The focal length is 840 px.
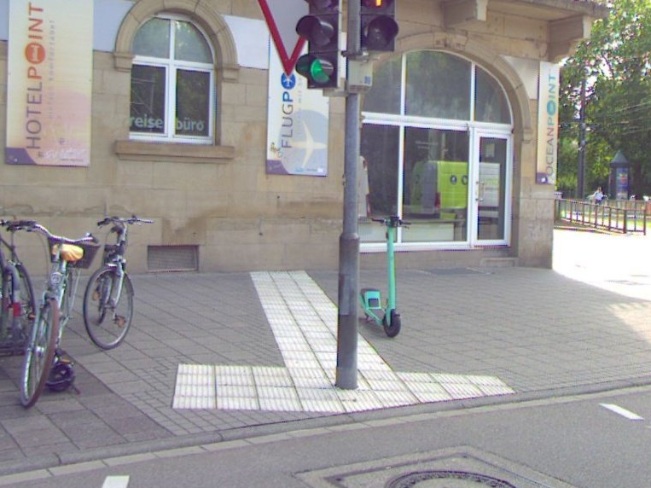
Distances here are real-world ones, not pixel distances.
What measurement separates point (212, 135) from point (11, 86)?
294 centimetres

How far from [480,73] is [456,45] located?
1087 millimetres

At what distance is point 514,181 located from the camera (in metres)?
15.7

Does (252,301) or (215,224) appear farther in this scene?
(215,224)

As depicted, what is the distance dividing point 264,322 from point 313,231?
5.01 m

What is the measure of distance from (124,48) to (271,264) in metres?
3.77

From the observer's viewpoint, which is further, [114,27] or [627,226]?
[627,226]

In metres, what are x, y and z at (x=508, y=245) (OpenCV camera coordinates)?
(3.40, 0.00, 15.83)

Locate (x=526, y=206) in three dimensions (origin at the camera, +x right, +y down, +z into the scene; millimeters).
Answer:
(3740, -681, 15915)

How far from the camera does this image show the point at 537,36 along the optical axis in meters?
15.7

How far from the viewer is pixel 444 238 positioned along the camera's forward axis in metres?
15.1

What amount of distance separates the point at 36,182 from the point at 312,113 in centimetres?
440

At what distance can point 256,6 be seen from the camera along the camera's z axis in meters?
6.80

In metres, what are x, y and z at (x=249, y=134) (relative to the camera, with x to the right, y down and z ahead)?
(-1.15, -1.58, 12.50)

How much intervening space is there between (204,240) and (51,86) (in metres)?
3.01

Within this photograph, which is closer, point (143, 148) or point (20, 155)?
point (20, 155)

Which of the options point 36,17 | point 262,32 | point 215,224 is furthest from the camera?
point 215,224

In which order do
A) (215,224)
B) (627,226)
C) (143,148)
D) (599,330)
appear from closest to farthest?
(599,330) → (143,148) → (215,224) → (627,226)

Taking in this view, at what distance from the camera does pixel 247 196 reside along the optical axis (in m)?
12.6

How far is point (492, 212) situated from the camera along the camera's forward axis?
16223 mm

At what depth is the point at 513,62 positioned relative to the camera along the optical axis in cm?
1557

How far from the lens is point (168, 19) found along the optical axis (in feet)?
39.0

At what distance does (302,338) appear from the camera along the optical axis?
7.85 metres
